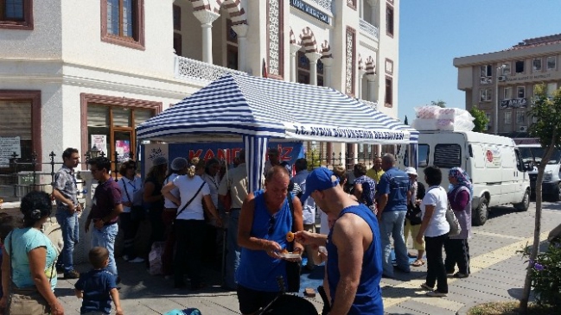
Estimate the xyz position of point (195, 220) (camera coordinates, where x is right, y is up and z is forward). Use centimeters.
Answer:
(-112, -83, 589)

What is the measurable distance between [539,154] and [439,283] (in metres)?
14.7

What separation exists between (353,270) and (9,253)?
240 cm

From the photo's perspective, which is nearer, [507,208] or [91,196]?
[91,196]

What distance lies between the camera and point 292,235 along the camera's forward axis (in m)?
3.33

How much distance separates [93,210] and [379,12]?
22375 mm

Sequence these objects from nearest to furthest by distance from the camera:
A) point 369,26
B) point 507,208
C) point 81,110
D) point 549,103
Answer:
1. point 549,103
2. point 81,110
3. point 507,208
4. point 369,26

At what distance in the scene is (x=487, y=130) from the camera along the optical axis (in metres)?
54.8

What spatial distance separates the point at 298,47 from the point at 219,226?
13650 millimetres

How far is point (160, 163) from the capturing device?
698 cm

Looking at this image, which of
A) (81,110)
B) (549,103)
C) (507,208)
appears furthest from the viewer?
(507,208)

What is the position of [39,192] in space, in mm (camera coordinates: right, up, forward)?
(-1836, -263, 3400)

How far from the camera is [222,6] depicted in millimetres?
16422

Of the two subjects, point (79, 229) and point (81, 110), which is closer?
point (79, 229)

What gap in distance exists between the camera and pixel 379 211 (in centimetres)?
656

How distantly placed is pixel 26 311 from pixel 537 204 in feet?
16.9

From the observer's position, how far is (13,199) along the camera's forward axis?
356 inches

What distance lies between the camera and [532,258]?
15.8 feet

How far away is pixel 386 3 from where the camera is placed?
83.1 ft

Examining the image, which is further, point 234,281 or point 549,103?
point 234,281

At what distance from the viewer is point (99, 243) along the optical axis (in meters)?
5.27

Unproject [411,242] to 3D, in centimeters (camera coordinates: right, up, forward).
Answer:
(270, -174, 917)

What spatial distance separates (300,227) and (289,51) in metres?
14.6
